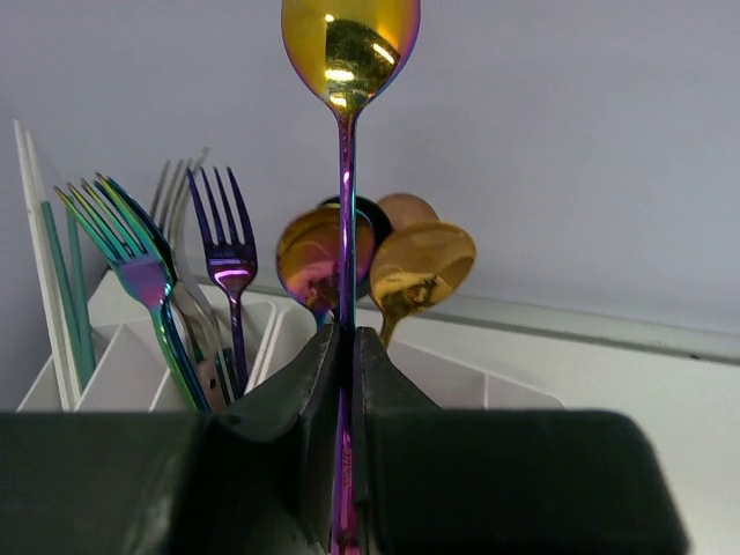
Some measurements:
> 6 centimeters: is the iridescent spoon at (346, 208) farther than that from the camera? Yes or no?
Yes
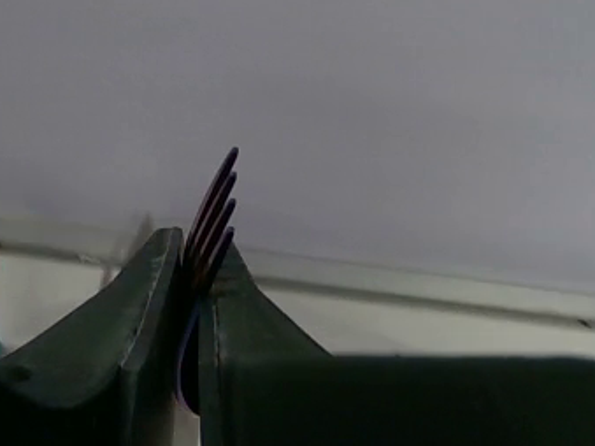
> 80 centimeters: is pixel (364, 157) farther than that from the camera? Yes or no?
No
